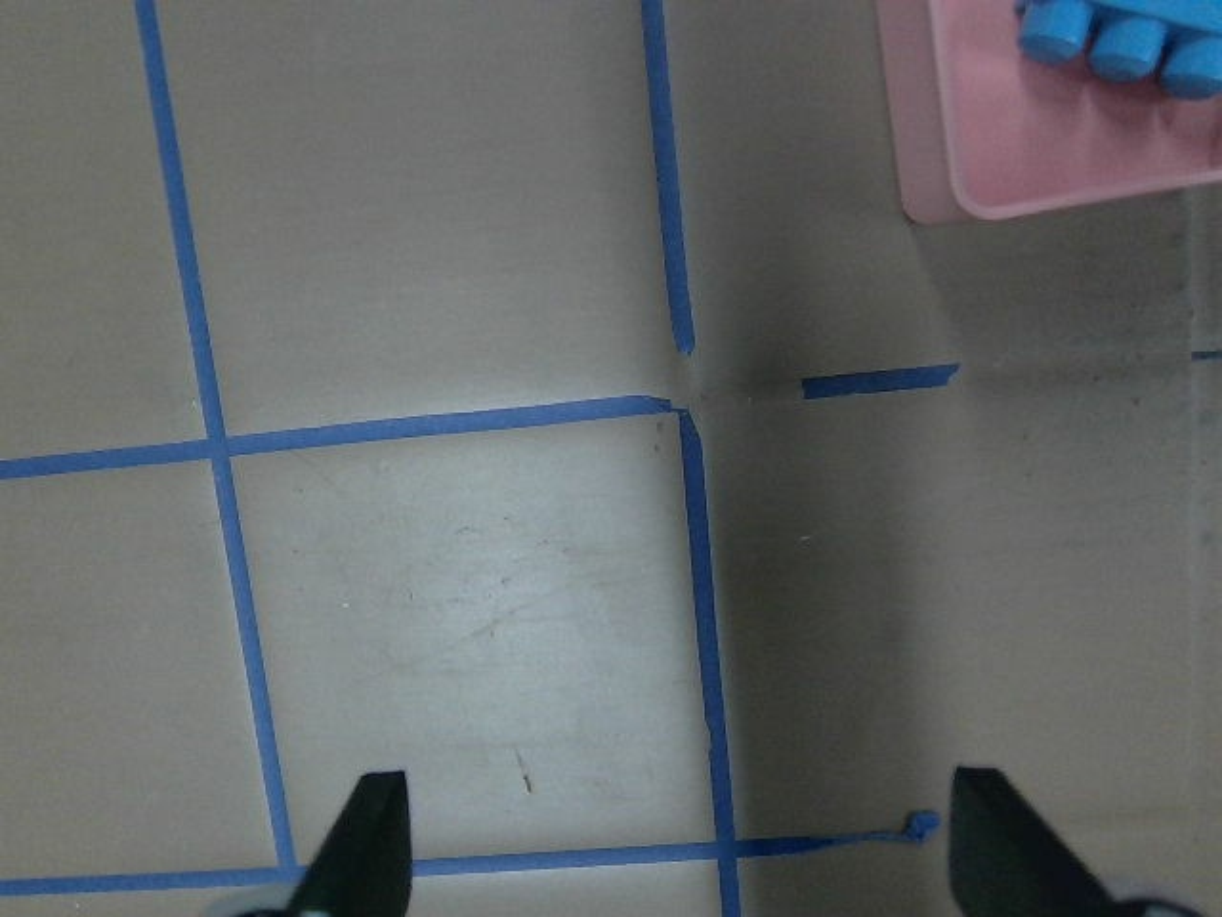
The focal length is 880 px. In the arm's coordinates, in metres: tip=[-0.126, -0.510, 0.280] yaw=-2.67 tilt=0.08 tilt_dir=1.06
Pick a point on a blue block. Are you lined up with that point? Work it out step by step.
Blue block: pixel (1135, 37)
Where the gripper would land: (677, 492)
Gap right in the picture ≈ 0.164 m
Gap up in the picture ≈ 0.183 m
Picture right, in the arm's axes = (cos(yaw), sin(yaw)) = (cos(-2.67), sin(-2.67)) = (-0.891, -0.454)
Picture up, in the arm's axes = (-sin(yaw), cos(yaw)) = (0.454, -0.891)
Move = gap right × picture right + gap up × picture up = 0.164 × (-0.891, -0.454) + 0.183 × (0.454, -0.891) = (-0.063, -0.238) m
Target = tip + move = (-0.126, -0.510) + (-0.063, -0.238) = (-0.189, -0.748) m
Length of the move = √((-0.063)² + (-0.238)²) = 0.246 m
Lined up (within 0.02 m)? 0.246 ≥ 0.02, so no
